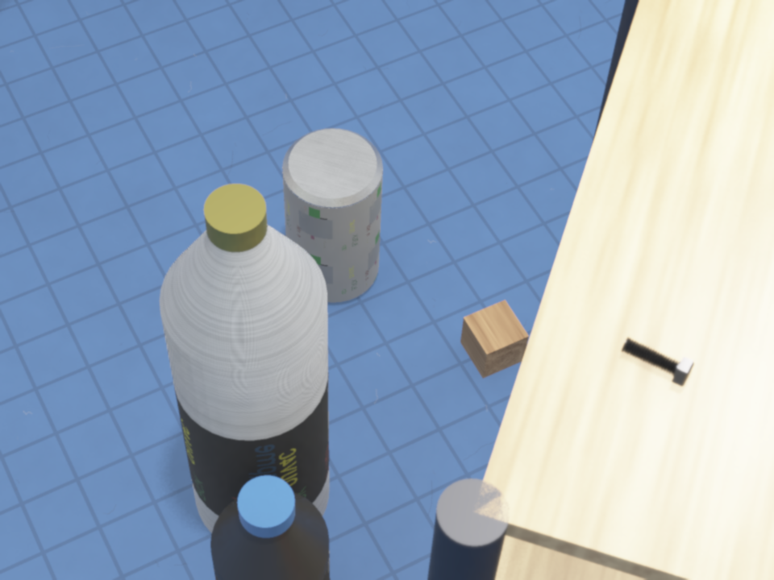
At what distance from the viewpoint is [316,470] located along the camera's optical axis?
89.2 centimetres

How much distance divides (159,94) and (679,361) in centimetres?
79.9

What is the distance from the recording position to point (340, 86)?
116.4cm

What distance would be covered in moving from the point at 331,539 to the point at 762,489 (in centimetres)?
58.1

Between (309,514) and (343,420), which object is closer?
(309,514)

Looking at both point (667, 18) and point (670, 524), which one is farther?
point (667, 18)

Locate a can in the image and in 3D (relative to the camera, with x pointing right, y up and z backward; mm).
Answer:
(335, 207), at (-33, 53, -953)

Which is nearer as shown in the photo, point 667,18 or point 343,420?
point 667,18

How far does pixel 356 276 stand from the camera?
102.7 centimetres

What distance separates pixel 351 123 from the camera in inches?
45.03

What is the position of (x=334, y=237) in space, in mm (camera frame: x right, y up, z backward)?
(-35, 35, -980)

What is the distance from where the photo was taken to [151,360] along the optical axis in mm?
1022

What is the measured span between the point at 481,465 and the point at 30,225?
37.7 cm

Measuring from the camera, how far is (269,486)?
783 mm

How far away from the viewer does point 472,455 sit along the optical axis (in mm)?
988

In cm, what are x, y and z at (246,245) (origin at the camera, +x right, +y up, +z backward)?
(-6.8, 2.2, -71.2)

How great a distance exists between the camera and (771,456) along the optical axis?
404 millimetres
